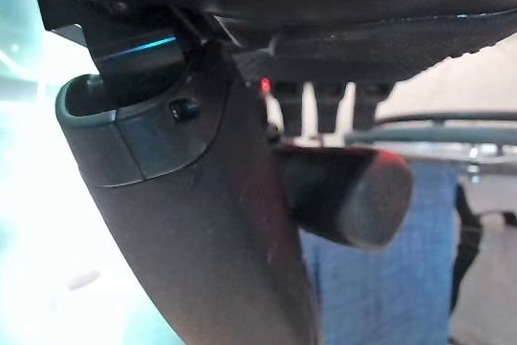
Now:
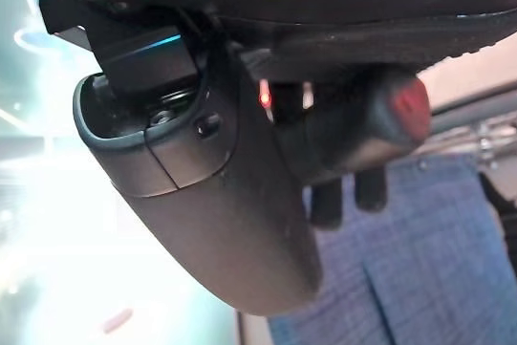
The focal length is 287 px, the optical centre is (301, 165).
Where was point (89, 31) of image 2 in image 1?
on the gripper
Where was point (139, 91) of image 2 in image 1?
on the gripper
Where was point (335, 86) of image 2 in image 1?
on the gripper
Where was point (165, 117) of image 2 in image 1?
moved
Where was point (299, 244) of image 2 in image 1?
on the gripper
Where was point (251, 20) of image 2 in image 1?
on the gripper
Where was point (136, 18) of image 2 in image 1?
on the gripper
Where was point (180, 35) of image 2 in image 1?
on the gripper
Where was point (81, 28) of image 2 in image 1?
on the gripper
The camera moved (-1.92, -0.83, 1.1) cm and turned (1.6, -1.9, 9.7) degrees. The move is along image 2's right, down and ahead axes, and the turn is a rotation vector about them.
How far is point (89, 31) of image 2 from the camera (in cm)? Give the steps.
Match in image 1: it moves with the camera, so can't triangulate
Depth by eye ≈ 4.7 cm
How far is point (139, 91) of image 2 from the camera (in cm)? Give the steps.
Match in image 1: it moves with the camera, so can't triangulate
Depth by eye ≈ 5.1 cm
